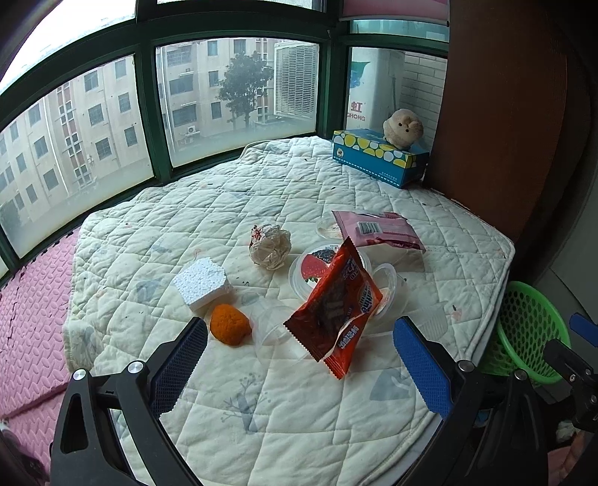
1. Quick one: depth of the quilted mattress located at (284,419), in cm? Round it.
17 cm
2. Quick one: depth of the crumpled paper ball located at (270,246), in cm? Round it.
29 cm
3. Quick one: depth of the tissue box located at (379,157), in cm? Round it.
48 cm
4. Quick one: depth of the white foam block located at (202,286), in cm? Round it.
25 cm
5. Quick one: depth of the pink packet located at (378,230), in cm? Round it.
29 cm
6. Quick one: depth of the round lidded tub located at (320,264), in cm? Round it.
27 cm
7. Where along the depth axis is the orange-red snack wrapper located at (335,307), counting from the camera, in cm? Round it.
20 cm
